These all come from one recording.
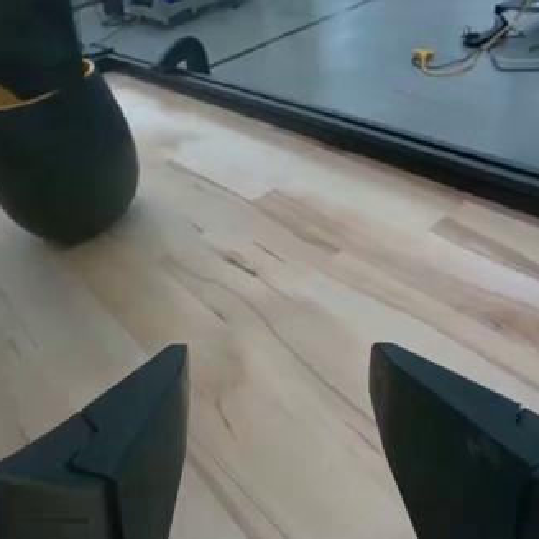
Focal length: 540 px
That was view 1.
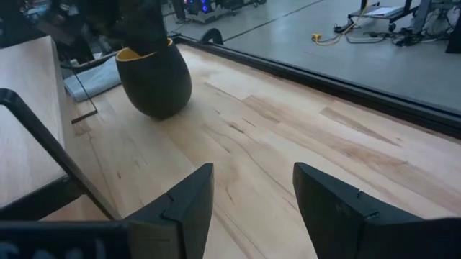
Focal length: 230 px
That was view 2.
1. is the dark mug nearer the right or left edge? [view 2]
left
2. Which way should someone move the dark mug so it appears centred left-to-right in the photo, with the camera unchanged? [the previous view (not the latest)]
right
